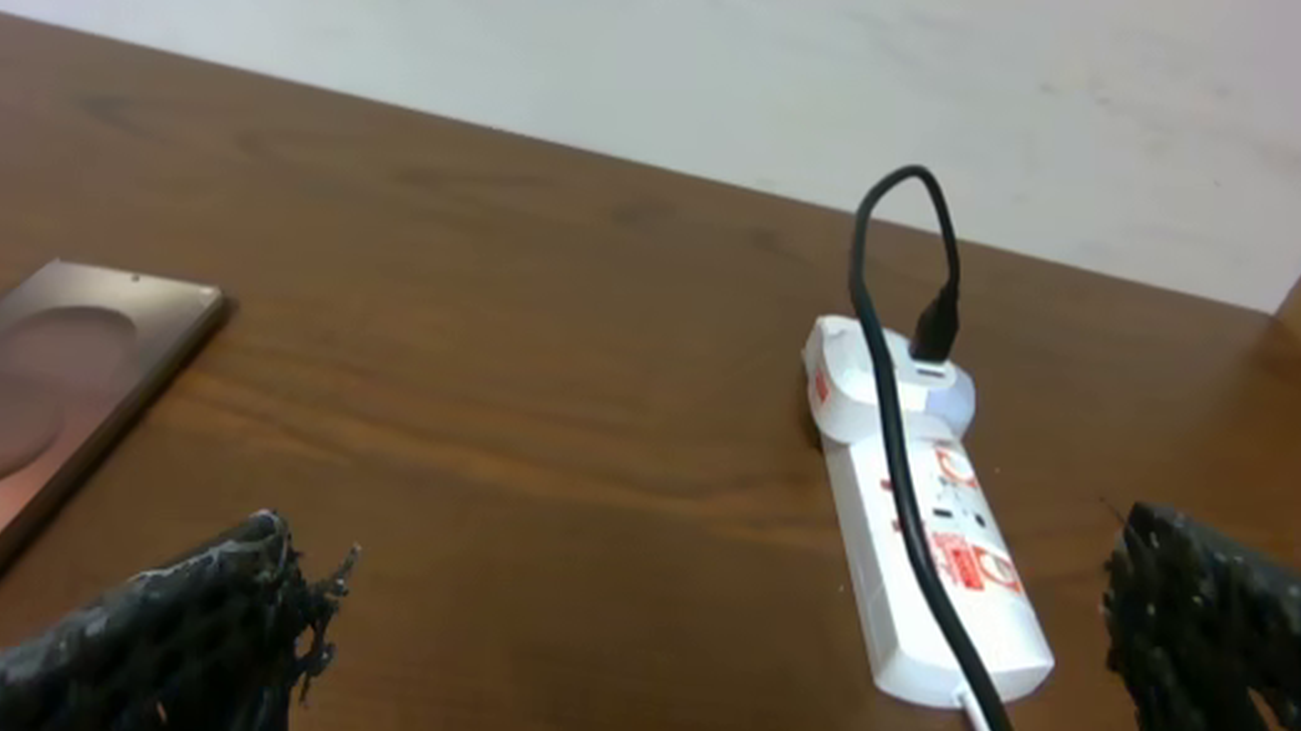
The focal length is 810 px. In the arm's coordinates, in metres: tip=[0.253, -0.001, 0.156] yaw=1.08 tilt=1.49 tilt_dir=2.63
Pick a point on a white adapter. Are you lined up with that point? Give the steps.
White adapter: pixel (909, 655)
Where the gripper would land, going straight down: below the picture
Error right in the picture: about 0.107 m
Error up in the picture: about 0.110 m
Picture right, in the arm's axes = (cos(yaw), sin(yaw)) = (cos(1.08), sin(1.08)) = (0.471, 0.882)
Picture up, in the arm's axes = (-sin(yaw), cos(yaw)) = (-0.882, 0.471)
Move = error right * picture right + error up * picture up = 0.107 * (0.471, 0.882) + 0.110 * (-0.882, 0.471) = (-0.047, 0.146) m
Target = tip + move = (0.253, -0.001) + (-0.047, 0.146) = (0.206, 0.145) m
Length of the move = sqrt((-0.047)^2 + 0.146^2) = 0.153 m
Lined up (within 0.02 m)? 0.153 >= 0.02, so no
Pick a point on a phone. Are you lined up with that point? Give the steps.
Phone: pixel (26, 394)
Where the gripper would land, going straight down: below the picture
Error right in the picture: about -0.209 m
Error up in the picture: about 0.163 m
Picture right, in the arm's axes = (cos(yaw), sin(yaw)) = (cos(1.08), sin(1.08)) = (0.471, 0.882)
Picture up, in the arm's axes = (-sin(yaw), cos(yaw)) = (-0.882, 0.471)
Move = error right * picture right + error up * picture up = -0.209 * (0.471, 0.882) + 0.163 * (-0.882, 0.471) = (-0.242, -0.108) m
Target = tip + move = (0.253, -0.001) + (-0.242, -0.108) = (0.011, -0.109) m
Length of the move = sqrt((-0.242)^2 + (-0.108)^2) = 0.265 m
Lined up (within 0.02 m)? 0.265 >= 0.02, so no
